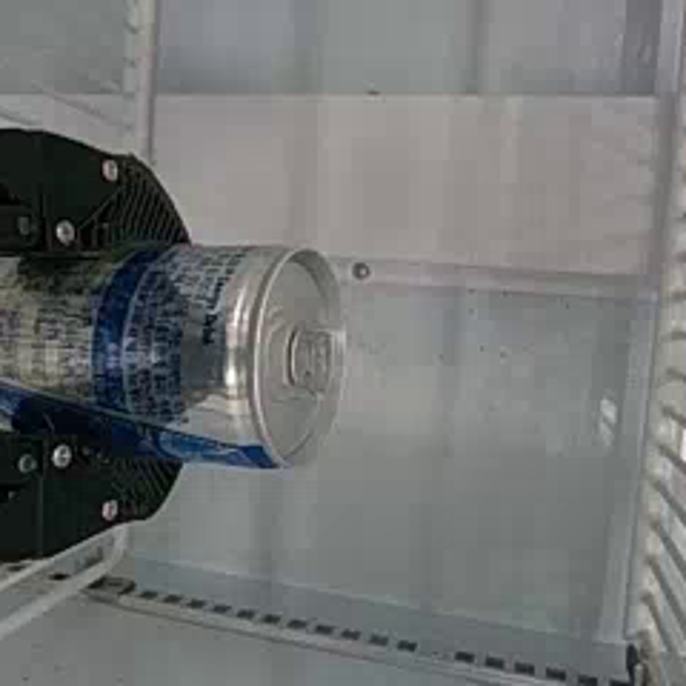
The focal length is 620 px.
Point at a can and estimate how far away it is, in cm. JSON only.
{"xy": [161, 350], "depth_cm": 12.8}
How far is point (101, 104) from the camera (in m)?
0.338
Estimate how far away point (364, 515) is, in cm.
34.4
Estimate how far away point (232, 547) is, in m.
0.360
